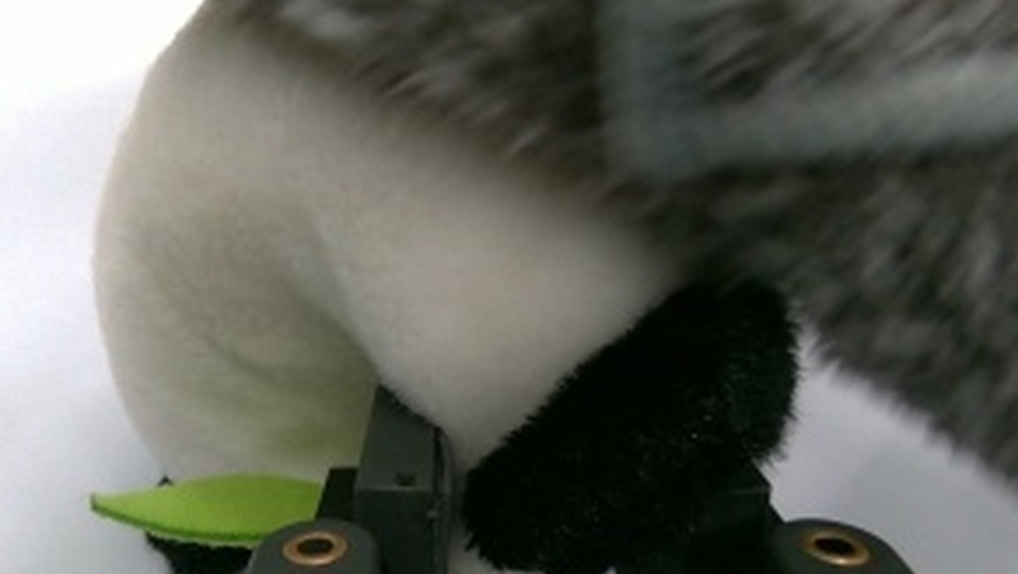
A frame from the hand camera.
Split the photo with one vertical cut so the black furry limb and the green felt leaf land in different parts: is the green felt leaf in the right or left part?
Left
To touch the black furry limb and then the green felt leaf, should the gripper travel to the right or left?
Left
